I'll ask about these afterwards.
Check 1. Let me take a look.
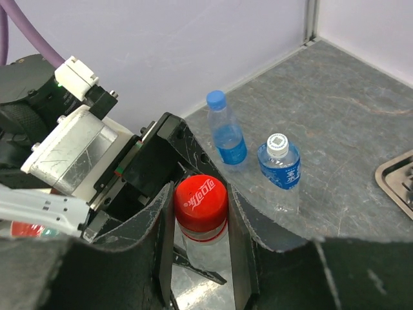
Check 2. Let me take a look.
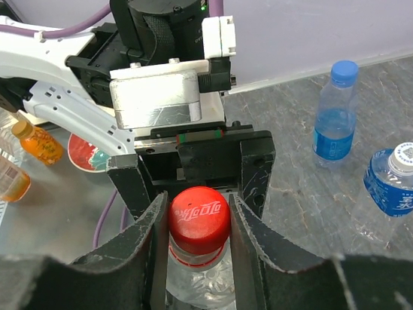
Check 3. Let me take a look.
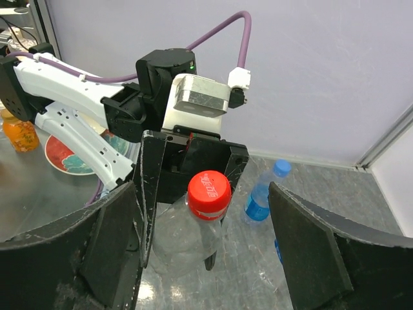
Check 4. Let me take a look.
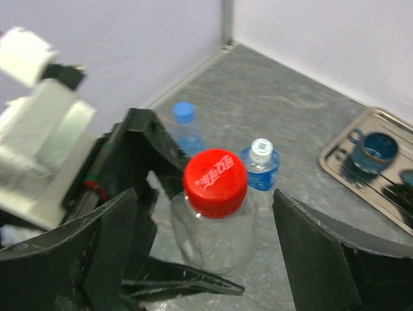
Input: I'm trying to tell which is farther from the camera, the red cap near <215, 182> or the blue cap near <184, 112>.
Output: the blue cap
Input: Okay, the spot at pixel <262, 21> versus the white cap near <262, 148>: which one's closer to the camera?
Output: the white cap near <262, 148>
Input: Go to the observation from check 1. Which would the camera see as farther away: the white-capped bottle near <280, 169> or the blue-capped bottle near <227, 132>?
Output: the blue-capped bottle
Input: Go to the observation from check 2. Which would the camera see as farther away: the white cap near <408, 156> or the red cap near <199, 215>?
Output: the white cap
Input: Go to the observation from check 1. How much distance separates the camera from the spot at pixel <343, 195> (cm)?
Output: around 50.1 centimeters
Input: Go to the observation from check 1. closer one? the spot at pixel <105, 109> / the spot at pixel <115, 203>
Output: the spot at pixel <105, 109>
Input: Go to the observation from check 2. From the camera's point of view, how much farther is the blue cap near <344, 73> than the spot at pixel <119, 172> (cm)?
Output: around 19.5 centimeters
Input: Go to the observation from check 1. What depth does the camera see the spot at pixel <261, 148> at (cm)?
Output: around 40.3 centimeters
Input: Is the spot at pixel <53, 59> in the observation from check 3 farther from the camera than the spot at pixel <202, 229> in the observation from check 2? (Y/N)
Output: Y
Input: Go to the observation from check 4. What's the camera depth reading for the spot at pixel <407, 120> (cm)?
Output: around 66.4 centimeters
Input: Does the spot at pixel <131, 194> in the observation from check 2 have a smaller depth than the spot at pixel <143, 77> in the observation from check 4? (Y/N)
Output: Y
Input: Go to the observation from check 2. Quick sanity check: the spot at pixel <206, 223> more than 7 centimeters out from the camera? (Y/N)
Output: Y
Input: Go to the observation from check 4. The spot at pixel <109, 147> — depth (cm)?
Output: around 16.3 centimeters
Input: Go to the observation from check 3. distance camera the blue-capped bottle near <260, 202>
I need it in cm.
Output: around 56.4 centimeters
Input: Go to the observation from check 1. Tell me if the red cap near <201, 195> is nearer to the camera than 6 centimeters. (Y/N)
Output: N
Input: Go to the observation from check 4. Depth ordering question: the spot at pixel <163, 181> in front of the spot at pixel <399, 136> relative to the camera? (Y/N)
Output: Y
